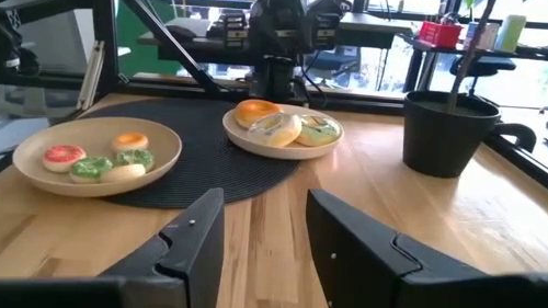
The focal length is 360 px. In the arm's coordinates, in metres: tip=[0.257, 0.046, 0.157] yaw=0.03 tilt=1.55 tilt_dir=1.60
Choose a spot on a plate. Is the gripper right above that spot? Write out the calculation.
Plate: pixel (91, 133)
Where the gripper would land: below the image
Gap right in the image ≈ -0.212 m
Gap up in the image ≈ 0.376 m
Image right, in the arm's axes = (cos(yaw), sin(yaw)) = (cos(0.03), sin(0.03)) = (1.000, 0.030)
Image up, in the arm's axes = (-sin(yaw), cos(yaw)) = (-0.030, 1.000)
Move = gap right × image right + gap up × image up = -0.212 × (1.000, 0.030) + 0.376 × (-0.030, 1.000) = (-0.223, 0.370) m
New position = tip + move = (0.257, 0.046) + (-0.223, 0.370) = (0.034, 0.416) m
Length of the move = √((-0.223)² + 0.370²) = 0.432 m
Lined up (within 0.02 m)? 0.432 ≥ 0.02, so no
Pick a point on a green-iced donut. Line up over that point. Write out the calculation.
Green-iced donut: pixel (91, 167)
Where the gripper would land: below the image
Gap right in the image ≈ -0.173 m
Gap up in the image ≈ 0.272 m
Image right, in the arm's axes = (cos(yaw), sin(yaw)) = (cos(0.03), sin(0.03)) = (1.000, 0.030)
Image up, in the arm's axes = (-sin(yaw), cos(yaw)) = (-0.030, 1.000)
Move = gap right × image right + gap up × image up = -0.173 × (1.000, 0.030) + 0.272 × (-0.030, 1.000) = (-0.181, 0.267) m
New position = tip + move = (0.257, 0.046) + (-0.181, 0.267) = (0.076, 0.313) m
Length of the move = √((-0.181)² + 0.267²) = 0.323 m
Lined up to begin with (within 0.02 m)? 0.323 ≥ 0.02, so no
